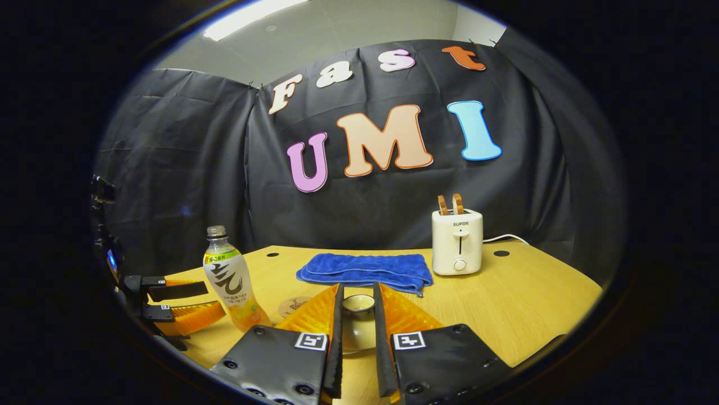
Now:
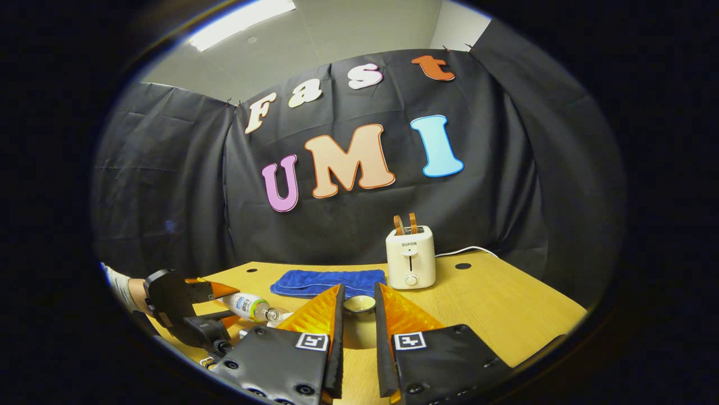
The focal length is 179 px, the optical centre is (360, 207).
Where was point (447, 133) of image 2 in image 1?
[484, 118]
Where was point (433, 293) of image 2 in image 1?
[480, 279]
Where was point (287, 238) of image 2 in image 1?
[313, 220]
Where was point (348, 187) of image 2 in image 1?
[383, 166]
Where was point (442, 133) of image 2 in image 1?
[479, 118]
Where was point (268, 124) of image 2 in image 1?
[294, 103]
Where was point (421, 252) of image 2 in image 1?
[472, 233]
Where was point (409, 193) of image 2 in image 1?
[447, 176]
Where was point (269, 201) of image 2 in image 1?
[294, 180]
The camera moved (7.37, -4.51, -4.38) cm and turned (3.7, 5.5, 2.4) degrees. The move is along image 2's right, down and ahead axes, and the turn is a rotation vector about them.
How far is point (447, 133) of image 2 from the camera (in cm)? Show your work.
In image 1: (484, 118)
Lens distortion: too large to triangulate
Depth by eye ≈ 63.5 cm
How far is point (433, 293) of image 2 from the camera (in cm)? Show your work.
In image 1: (480, 279)
Lens distortion: too large to triangulate
Depth by eye ≈ 38.0 cm
